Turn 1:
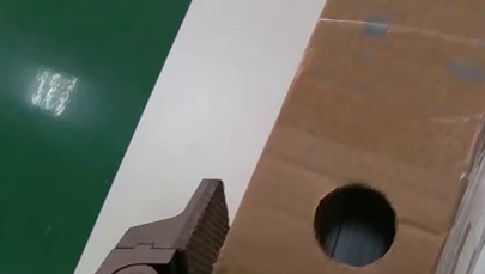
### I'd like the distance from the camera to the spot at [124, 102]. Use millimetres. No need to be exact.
That's 430 mm.

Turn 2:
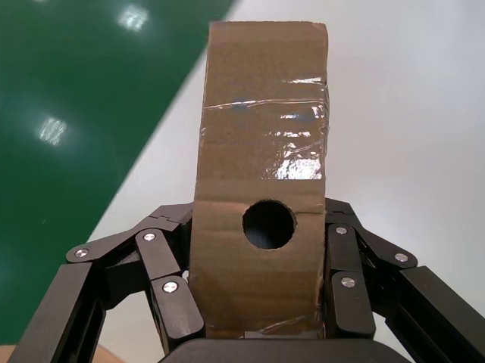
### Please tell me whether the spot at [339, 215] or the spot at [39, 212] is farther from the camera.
The spot at [39, 212] is the more distant one.

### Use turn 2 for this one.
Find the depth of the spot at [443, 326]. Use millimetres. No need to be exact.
About 85 mm.

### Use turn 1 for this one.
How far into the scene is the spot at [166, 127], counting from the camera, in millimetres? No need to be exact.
Around 413 mm.

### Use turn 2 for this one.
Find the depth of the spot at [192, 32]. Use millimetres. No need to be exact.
It's about 471 mm away.

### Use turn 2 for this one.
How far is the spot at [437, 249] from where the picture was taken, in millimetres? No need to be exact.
369 mm from the camera.

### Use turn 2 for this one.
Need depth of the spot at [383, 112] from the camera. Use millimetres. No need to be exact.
418 mm or so.

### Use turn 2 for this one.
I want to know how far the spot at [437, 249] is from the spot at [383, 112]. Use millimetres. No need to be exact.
Just about 177 mm.

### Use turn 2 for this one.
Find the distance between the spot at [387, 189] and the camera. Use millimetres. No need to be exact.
391 mm from the camera.

